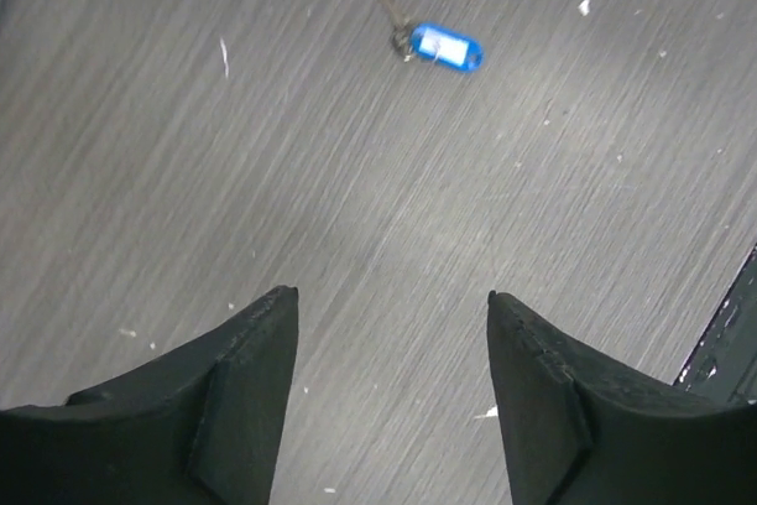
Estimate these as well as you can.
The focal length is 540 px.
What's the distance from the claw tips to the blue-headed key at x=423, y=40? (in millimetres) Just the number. 245
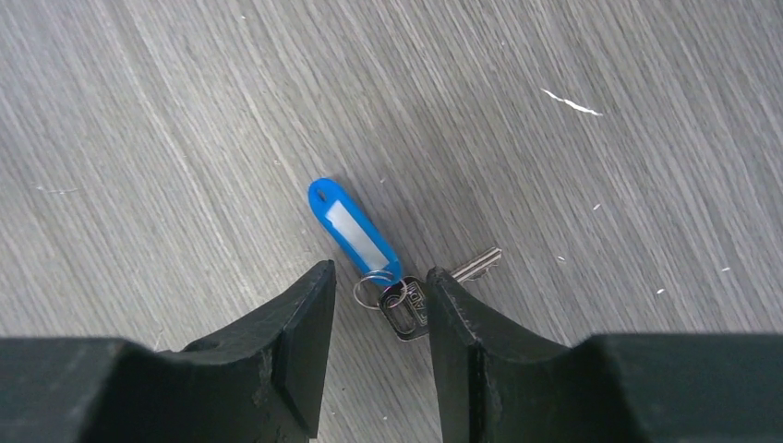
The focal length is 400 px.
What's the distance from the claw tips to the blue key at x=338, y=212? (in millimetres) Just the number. 28
